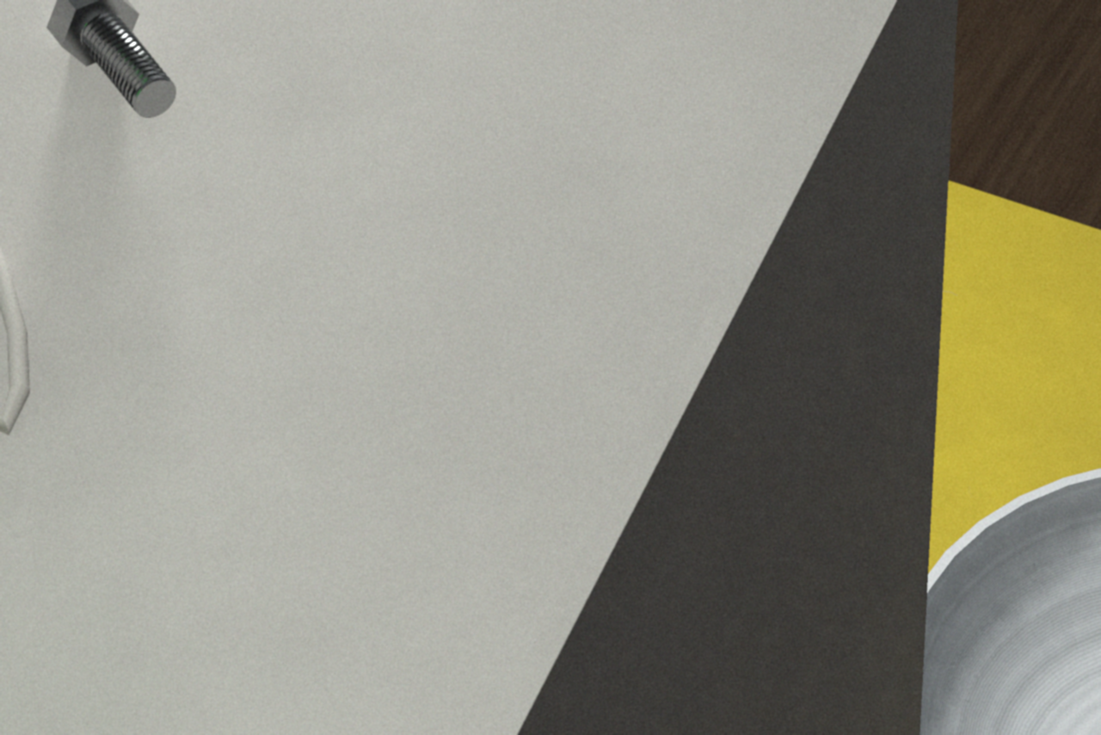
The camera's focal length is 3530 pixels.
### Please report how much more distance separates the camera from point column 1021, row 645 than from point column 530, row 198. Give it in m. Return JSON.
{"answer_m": 0.472}

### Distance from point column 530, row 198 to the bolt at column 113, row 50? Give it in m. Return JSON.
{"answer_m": 0.074}

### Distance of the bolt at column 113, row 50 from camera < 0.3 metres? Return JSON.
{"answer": false}

